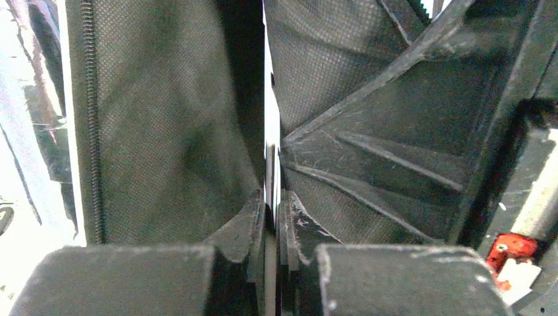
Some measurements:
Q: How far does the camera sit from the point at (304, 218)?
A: It's about 10.1 cm away.
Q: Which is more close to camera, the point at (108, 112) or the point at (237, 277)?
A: It's the point at (237, 277).
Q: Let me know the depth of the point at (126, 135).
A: The depth is 12.8 cm.
